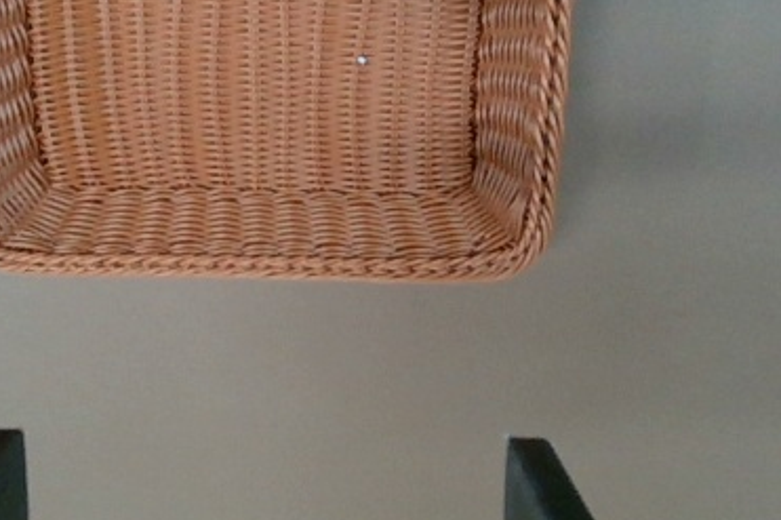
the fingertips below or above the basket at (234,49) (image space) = below
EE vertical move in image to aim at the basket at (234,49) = up
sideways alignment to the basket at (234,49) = 4 cm to the left
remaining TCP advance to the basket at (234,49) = 34 cm
